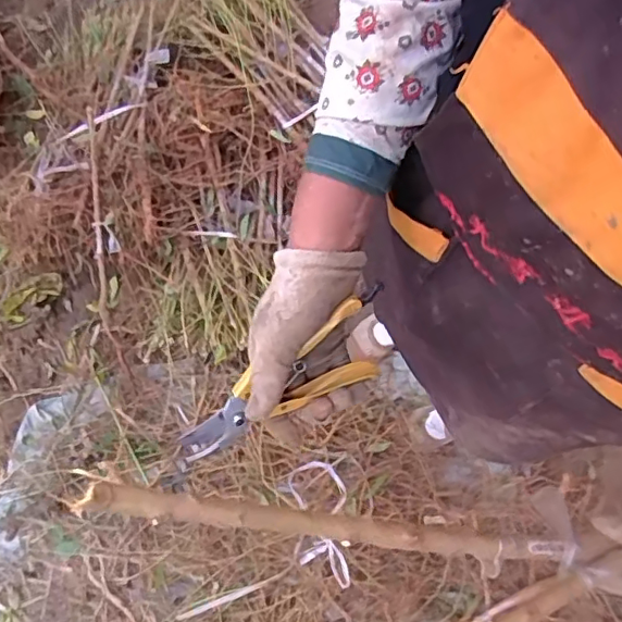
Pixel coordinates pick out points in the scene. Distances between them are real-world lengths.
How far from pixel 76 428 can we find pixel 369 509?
70.9cm

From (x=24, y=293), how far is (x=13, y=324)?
0.264 feet

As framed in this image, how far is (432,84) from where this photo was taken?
42.0cm

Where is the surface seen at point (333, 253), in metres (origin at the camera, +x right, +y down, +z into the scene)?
(0.015, -0.039, 0.417)

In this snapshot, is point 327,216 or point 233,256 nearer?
point 327,216

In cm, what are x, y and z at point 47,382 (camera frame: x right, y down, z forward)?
(-64.3, 17.3, 150.7)

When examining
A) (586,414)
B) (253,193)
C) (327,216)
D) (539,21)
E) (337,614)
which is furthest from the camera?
(253,193)

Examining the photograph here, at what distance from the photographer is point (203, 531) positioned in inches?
52.68

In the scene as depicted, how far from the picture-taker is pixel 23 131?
161.8 centimetres

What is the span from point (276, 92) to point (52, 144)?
1.839 feet

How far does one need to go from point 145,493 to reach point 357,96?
11.54 inches

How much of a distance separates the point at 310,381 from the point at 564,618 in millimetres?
1096

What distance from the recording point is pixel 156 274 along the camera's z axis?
142.6 cm

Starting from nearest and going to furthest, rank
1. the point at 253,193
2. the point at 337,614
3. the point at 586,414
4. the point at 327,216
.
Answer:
the point at 327,216 < the point at 586,414 < the point at 337,614 < the point at 253,193

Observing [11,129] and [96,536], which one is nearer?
[96,536]

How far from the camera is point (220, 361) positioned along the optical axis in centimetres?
142.3

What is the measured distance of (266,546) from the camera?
1334 mm

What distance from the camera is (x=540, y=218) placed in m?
0.282

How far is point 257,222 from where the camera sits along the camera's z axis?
57.81 inches

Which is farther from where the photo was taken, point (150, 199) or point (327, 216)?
point (150, 199)

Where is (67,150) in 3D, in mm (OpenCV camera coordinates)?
(-592, -391, 1493)

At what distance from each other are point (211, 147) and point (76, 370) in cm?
62.9

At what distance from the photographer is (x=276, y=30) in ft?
4.958
